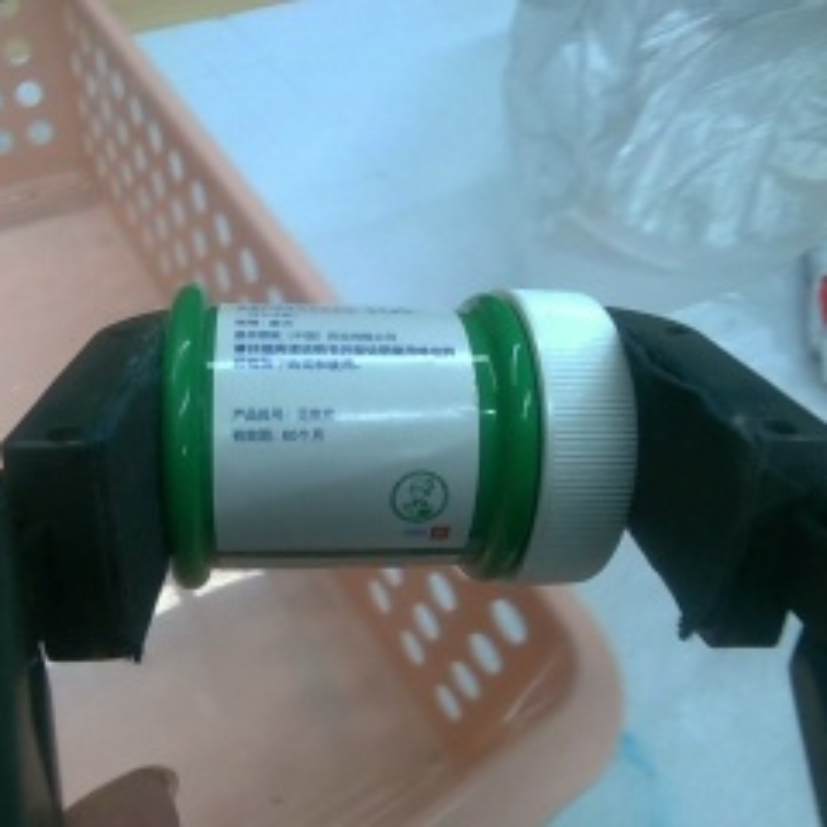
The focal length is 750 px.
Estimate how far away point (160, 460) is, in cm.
8.9
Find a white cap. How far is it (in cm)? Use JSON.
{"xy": [587, 463], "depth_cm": 9.3}
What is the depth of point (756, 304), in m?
0.293
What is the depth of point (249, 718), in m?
0.186
